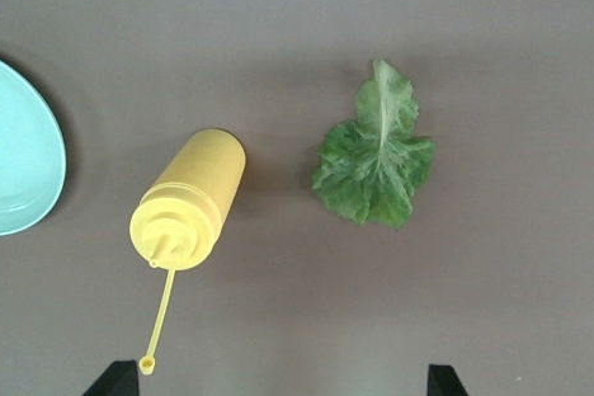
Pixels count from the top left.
(1) In a swap of the yellow squeeze bottle near column 178, row 220 and the leaf near column 372, row 169, is the yellow squeeze bottle near column 178, row 220's trip across the image toward the right or left?
Solution: right
(2) To nudge the leaf near column 372, row 169 with the gripper, which way should the gripper head, right or left, from the camera's view?
Solution: right
(3) To tow the yellow squeeze bottle near column 178, row 220 closer to the centre of the photo, which side of it should the rope be tied to, right or left?
Solution: right
